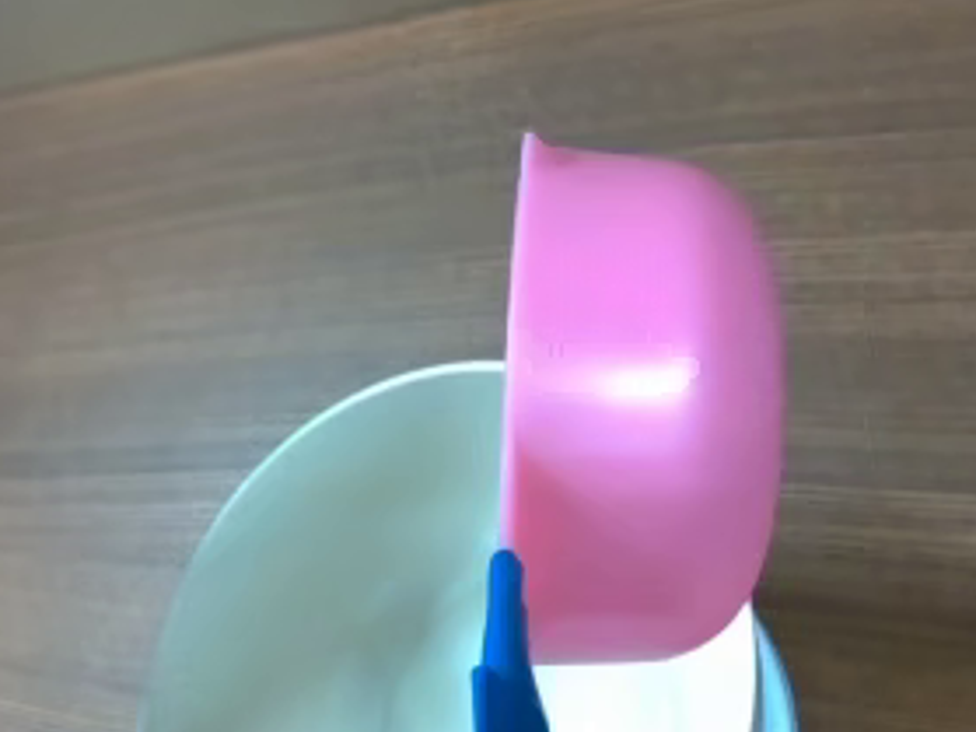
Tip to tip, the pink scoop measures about six centimetres.
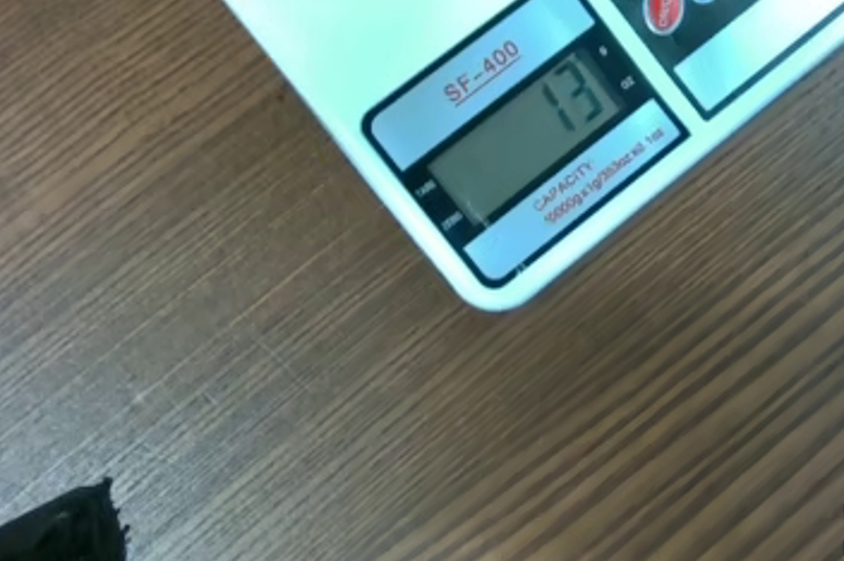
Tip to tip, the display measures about five centimetres.
